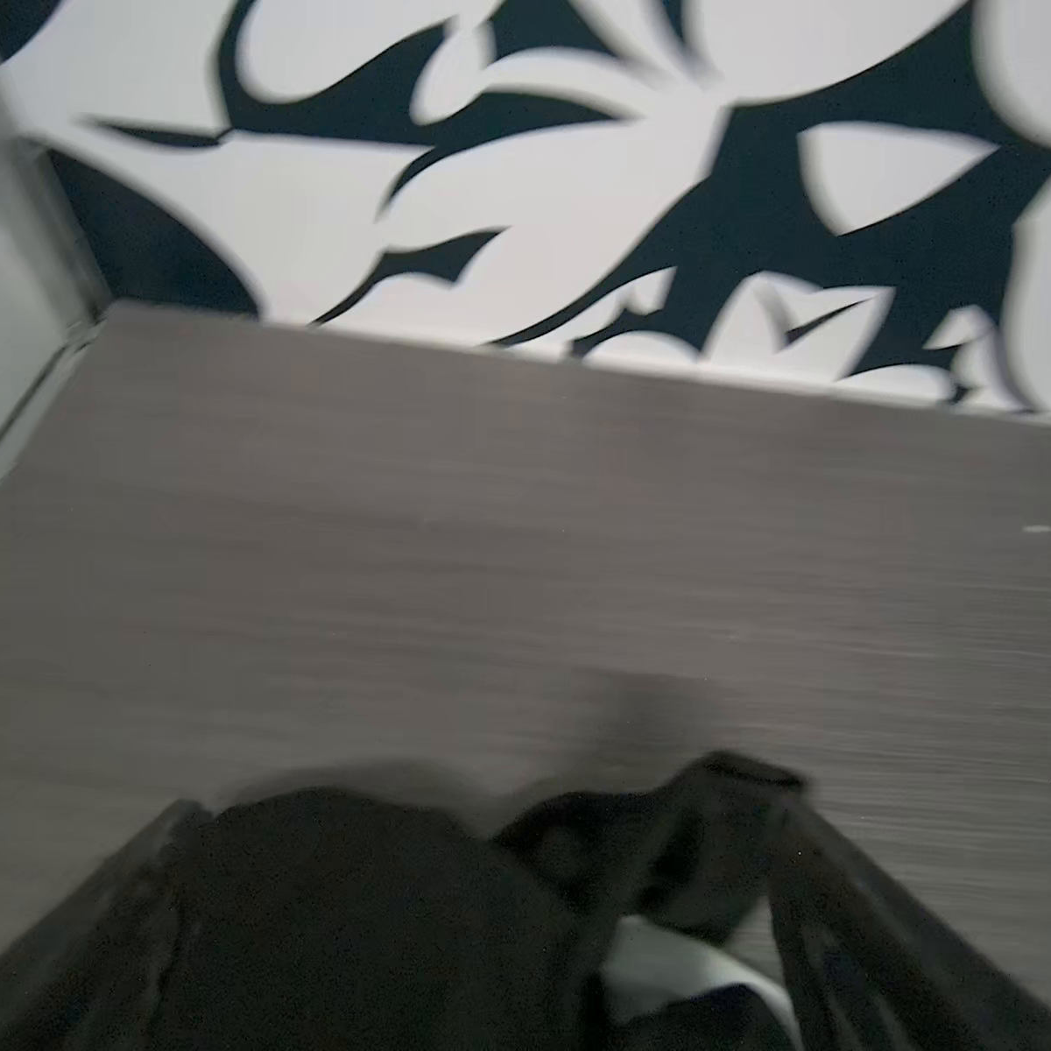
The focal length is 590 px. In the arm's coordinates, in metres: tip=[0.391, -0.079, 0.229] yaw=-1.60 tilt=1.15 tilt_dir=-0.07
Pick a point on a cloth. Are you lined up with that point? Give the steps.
Cloth: at (321, 917)
Spot straight below the gripper: (434, 939)
Offset right in the picture ≈ -0.044 m
Offset up in the picture ≈ 0.008 m
Picture right, in the arm's axes = (cos(yaw), sin(yaw)) = (cos(-1.60), sin(-1.60)) = (-0.029, -1.000)
Picture up, in the arm's axes = (-sin(yaw), cos(yaw)) = (1.000, -0.029)
Move = offset right × picture right + offset up × picture up = -0.044 × (-0.029, -1.000) + 0.008 × (1.000, -0.029) = (0.009, 0.044) m
Target = tip + move = (0.391, -0.079) + (0.009, 0.044) = (0.400, -0.035) m
Distance to move = √(0.009² + 0.044²) = 0.045 m
Lined up (within 0.02 m)? 0.045 ≥ 0.02, so no
